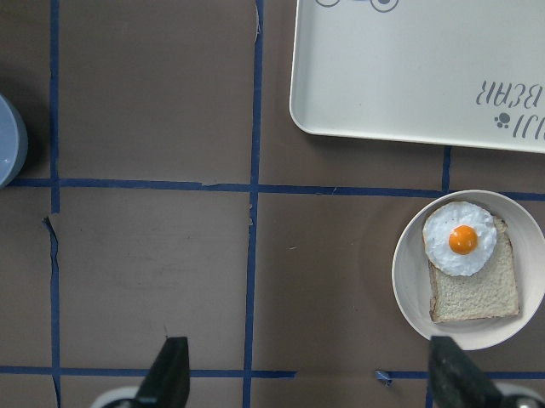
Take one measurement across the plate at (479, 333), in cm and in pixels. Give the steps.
Real size ≈ 20.0 cm
Opposite edges: (468, 190), (468, 349)
Size in pixels = 349 - 190 = 159 px
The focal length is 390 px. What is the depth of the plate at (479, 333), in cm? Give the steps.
Distance from the camera = focal length * real size / size in pixels = 390 * 20.0 / 159 = 49.1 cm
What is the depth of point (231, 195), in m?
0.489
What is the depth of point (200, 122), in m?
0.481
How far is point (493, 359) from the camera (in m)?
0.519
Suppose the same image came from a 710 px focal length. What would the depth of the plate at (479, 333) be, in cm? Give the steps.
Distance from the camera = focal length * real size / size in pixels = 710 * 20.0 / 159 = 89.3 cm
